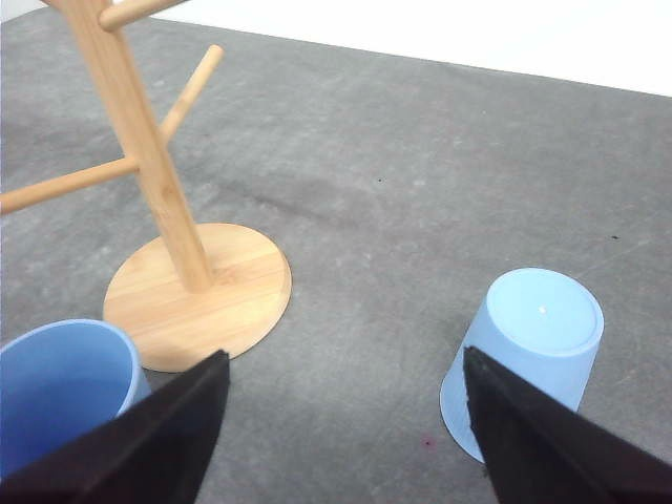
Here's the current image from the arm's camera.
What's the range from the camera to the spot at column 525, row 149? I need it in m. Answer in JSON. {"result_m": 0.536}
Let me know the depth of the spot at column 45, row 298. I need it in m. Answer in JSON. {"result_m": 0.408}
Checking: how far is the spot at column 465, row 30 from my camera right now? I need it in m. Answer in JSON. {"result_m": 0.663}
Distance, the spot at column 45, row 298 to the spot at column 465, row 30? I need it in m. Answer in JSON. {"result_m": 0.603}
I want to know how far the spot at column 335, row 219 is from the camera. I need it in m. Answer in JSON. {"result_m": 0.464}
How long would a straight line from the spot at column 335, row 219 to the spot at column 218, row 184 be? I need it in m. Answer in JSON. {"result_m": 0.142}
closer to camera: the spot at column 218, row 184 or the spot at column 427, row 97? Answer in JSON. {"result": "spot at column 218, row 184"}
